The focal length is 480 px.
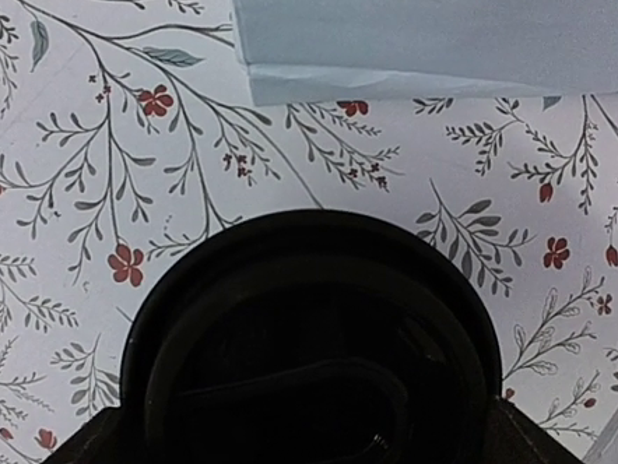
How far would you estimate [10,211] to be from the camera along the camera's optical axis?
0.20 metres

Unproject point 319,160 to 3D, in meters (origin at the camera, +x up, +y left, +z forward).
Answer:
(0.032, -0.005, 0.210)

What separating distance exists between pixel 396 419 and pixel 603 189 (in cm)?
19.3

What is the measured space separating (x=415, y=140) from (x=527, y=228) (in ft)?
0.23

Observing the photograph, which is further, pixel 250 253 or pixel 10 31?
pixel 10 31

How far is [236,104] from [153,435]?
151mm

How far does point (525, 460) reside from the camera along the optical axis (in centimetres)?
7.7

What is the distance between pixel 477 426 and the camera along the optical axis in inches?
4.03

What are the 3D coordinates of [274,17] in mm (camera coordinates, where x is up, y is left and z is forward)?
(52, 8, 108)

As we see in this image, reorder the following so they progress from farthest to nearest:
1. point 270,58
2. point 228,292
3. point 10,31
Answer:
1. point 10,31
2. point 270,58
3. point 228,292

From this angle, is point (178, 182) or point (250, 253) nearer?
point (250, 253)

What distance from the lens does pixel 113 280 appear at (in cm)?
20.4

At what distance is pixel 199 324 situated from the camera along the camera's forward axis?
9.8cm

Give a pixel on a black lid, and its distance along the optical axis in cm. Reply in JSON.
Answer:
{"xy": [318, 375], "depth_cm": 10.1}

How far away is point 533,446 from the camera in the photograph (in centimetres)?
7.6

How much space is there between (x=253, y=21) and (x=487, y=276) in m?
0.16

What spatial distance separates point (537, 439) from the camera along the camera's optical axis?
77 mm

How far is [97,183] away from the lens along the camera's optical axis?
202 mm
